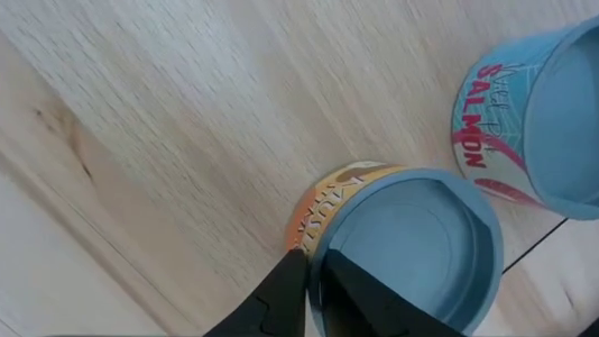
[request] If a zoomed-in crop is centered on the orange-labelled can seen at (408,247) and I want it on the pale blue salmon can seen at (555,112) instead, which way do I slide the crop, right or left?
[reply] right
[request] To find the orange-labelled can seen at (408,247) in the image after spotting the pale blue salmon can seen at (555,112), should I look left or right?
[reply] left
